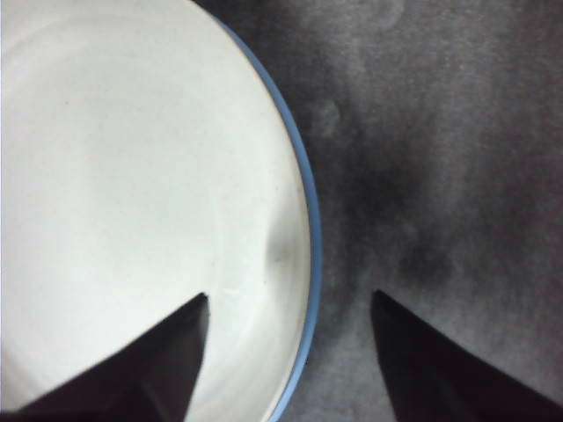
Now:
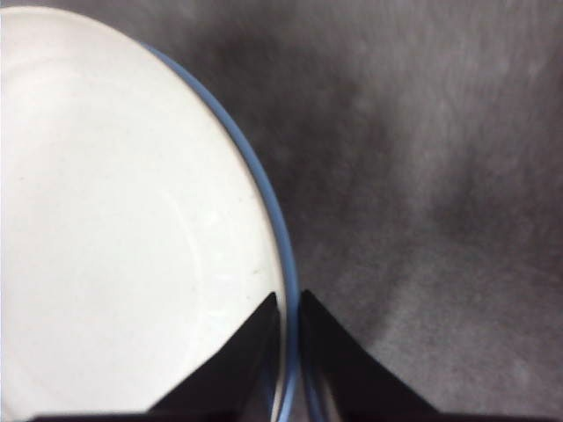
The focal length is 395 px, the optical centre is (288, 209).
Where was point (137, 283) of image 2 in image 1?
out of view
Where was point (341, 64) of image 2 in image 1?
out of view
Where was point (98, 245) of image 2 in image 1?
out of view
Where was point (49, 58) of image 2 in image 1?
out of view
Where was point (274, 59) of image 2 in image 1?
out of view
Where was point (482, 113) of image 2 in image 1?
out of view
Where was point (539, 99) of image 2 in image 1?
out of view
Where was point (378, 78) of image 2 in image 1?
out of view
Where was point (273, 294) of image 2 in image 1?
on the gripper
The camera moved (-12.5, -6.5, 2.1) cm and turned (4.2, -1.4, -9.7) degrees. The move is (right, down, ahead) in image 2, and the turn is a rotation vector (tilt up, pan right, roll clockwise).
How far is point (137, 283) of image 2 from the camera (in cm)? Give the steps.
Same point in image 1: out of view, so can't triangulate
Estimated depth ~ 16.6 cm
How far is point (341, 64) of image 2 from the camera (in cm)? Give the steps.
Same point in image 1: out of view, so can't triangulate
Estimated depth ~ 19.2 cm
